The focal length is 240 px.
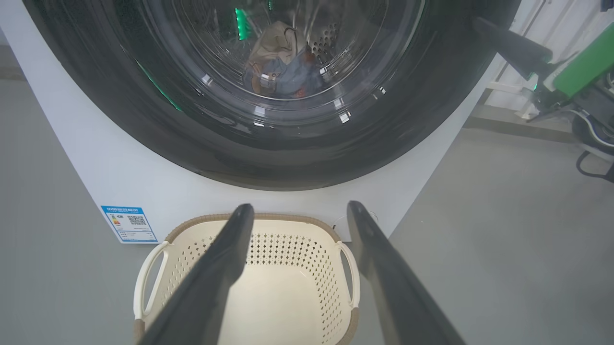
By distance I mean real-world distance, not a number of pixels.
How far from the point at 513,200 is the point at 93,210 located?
1.236 meters

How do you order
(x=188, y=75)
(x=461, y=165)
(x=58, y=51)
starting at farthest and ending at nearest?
(x=461, y=165), (x=188, y=75), (x=58, y=51)

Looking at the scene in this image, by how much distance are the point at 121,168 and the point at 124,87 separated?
0.466ft

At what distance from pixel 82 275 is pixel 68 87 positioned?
13.38 inches

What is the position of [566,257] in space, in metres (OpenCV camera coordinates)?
(0.736, 0.262, 0.619)

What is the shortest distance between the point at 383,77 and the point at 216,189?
29.4 cm

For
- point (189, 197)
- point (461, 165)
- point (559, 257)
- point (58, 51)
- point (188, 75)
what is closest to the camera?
point (58, 51)

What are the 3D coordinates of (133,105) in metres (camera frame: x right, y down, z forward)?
(-0.190, -0.066, 0.249)

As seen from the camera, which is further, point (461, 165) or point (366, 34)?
point (461, 165)

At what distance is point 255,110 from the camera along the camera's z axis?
323 millimetres

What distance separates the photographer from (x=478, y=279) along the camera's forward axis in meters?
0.521

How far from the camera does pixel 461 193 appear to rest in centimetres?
78.2

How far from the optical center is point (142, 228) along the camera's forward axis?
1.352 feet

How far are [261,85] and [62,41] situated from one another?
0.830 ft

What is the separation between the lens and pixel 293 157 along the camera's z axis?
309 millimetres

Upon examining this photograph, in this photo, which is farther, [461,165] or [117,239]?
[461,165]

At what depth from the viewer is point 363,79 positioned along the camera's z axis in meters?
0.314

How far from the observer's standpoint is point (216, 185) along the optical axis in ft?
1.200

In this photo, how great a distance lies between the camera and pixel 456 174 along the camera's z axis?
0.875m

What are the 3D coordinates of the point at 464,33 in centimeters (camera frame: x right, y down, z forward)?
(16.2, -13.7, 23.4)

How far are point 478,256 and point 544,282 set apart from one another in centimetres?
16.5

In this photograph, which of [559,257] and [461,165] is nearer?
[559,257]

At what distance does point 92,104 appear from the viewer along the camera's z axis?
0.265 meters
